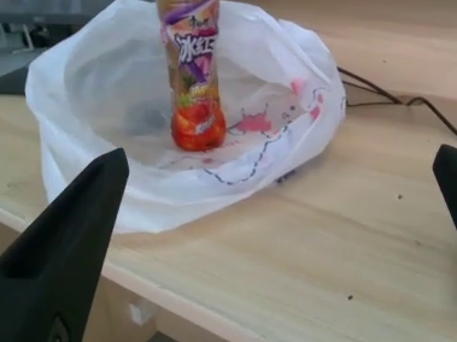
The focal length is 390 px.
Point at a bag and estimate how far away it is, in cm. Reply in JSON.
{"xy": [97, 80], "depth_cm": 44.7}
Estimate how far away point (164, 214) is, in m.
0.325
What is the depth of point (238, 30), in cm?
50.3
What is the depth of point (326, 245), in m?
0.318
